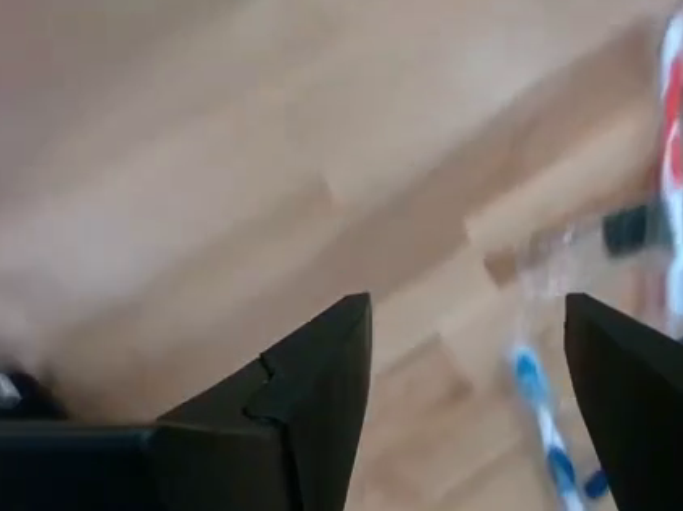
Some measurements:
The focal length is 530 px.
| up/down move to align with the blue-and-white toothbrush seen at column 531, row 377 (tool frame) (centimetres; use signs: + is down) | +12.3 |
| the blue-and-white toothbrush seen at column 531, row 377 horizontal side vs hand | right |
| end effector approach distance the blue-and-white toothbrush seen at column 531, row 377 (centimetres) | 15.1 |
